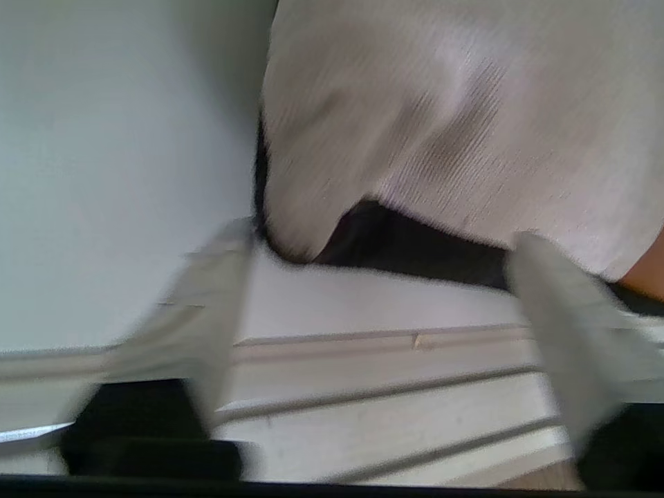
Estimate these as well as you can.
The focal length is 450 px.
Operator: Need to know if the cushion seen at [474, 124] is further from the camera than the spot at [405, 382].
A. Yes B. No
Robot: B.
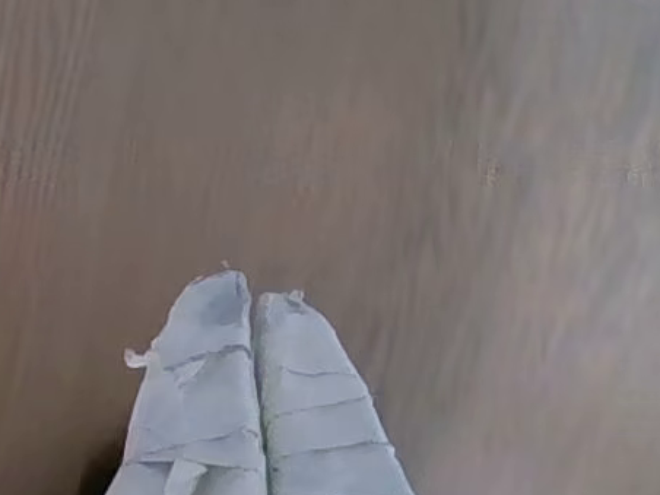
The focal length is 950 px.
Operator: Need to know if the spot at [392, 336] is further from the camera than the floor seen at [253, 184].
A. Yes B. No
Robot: A.
